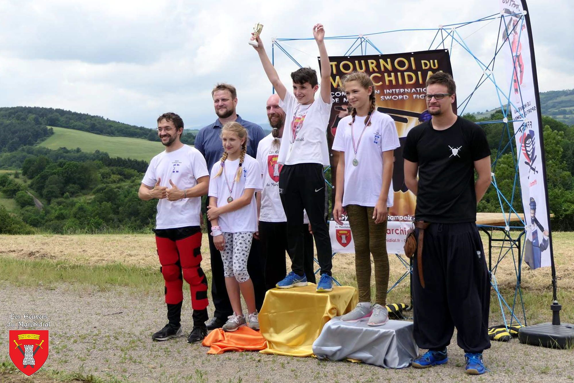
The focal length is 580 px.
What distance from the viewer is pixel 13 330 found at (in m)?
5.58

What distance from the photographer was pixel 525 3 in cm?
530

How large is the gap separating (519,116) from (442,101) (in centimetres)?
187

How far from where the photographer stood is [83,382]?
383cm

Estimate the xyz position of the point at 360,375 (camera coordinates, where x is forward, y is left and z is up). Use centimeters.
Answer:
(404, -51, -128)

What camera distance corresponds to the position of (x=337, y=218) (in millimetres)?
4781

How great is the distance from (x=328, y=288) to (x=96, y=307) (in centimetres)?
350

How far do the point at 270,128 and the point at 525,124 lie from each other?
256 centimetres

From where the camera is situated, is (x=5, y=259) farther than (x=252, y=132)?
Yes

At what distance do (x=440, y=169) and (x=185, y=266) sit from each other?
2.42 m

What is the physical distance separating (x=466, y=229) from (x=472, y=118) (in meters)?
7.87

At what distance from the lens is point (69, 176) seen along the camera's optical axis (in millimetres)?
57750

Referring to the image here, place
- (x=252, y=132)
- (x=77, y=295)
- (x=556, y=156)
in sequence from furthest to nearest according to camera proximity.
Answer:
(x=556, y=156) → (x=77, y=295) → (x=252, y=132)

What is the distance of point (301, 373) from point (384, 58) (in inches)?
153

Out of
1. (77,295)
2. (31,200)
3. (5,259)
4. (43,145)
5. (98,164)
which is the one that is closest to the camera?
(77,295)

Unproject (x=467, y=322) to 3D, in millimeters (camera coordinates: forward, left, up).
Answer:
(4043, -1263, -913)

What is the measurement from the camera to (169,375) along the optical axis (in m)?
4.15

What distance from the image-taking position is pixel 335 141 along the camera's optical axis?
4773mm

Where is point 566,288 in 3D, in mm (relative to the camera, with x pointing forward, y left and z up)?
(7316, -3533, -1230)

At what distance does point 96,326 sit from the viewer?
5.93m

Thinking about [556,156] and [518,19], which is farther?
[556,156]

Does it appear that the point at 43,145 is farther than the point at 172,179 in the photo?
Yes

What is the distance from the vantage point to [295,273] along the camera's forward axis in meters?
5.07
